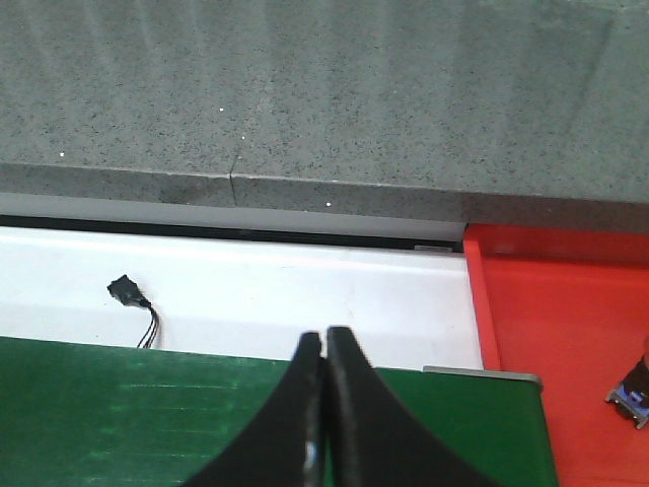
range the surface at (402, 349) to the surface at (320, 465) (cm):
37.3
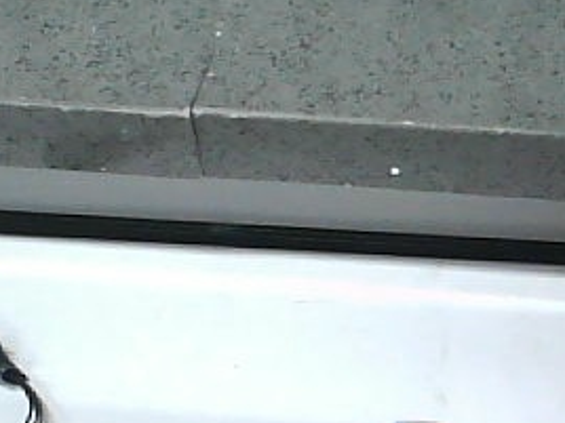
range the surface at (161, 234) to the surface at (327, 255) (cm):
8.8
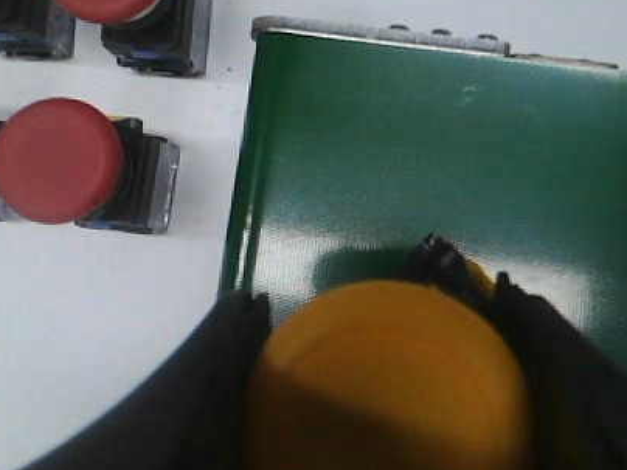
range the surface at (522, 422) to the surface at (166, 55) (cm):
21.7
